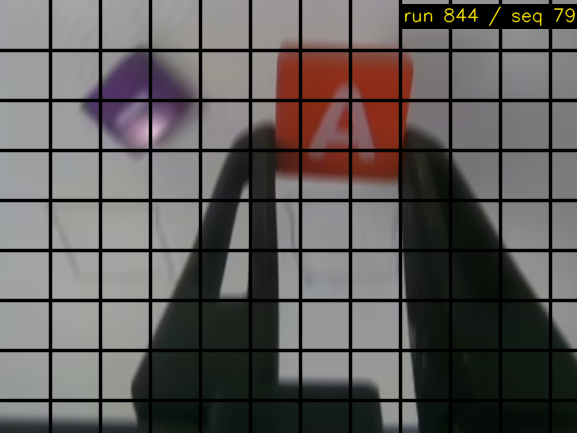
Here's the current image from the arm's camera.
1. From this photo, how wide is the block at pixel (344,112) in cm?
3.0 cm
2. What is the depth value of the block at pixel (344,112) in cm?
11.4 cm
